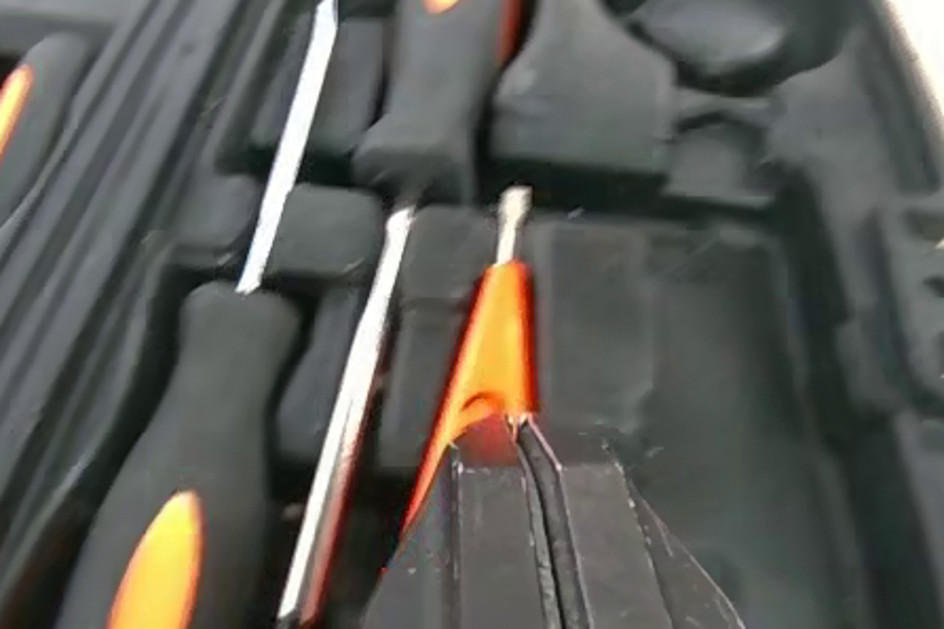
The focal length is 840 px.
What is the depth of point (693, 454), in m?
0.132
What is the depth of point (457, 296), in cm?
13.1
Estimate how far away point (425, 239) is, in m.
0.136
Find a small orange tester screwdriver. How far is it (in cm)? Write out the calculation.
Pixel: (488, 366)
Opposite edges: (459, 354), (536, 377)
Size in pixels = √((536 - 459)² + (377 - 354)²) = 80 px
True size ≈ 1.2 cm
Depth = focal length × true size / size in pixels = 840 × 1.2 / 80 = 12.6 cm
